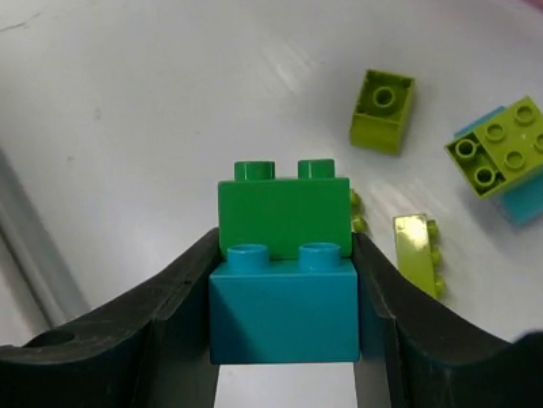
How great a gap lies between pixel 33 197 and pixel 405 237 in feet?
0.956

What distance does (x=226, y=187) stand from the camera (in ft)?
0.418

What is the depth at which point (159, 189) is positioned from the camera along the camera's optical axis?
1.280ft

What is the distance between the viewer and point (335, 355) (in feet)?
0.363

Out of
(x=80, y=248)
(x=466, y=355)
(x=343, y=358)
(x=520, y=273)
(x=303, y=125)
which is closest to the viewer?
(x=466, y=355)

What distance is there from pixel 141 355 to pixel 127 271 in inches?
12.76

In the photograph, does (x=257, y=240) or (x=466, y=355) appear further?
(x=257, y=240)

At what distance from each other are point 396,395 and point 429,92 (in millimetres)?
302

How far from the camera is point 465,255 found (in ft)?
1.031

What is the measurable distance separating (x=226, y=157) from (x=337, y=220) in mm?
259

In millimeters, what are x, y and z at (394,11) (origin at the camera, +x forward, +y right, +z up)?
(353, 85, 132)

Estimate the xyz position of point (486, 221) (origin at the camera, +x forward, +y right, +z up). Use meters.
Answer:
(0.313, 0.130, -0.011)

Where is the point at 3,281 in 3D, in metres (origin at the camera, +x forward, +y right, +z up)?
(0.415, -0.200, -0.057)

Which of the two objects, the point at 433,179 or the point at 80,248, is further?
the point at 80,248

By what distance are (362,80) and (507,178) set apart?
140mm

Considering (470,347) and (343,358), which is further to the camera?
(343,358)

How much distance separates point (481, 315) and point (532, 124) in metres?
0.121

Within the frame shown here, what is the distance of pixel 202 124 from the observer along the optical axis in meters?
0.387

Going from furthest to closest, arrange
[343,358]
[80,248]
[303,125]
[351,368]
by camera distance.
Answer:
[80,248], [303,125], [351,368], [343,358]

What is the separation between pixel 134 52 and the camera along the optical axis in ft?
1.369

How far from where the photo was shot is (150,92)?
406 millimetres

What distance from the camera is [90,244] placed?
1.318 ft

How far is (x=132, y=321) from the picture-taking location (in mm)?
86
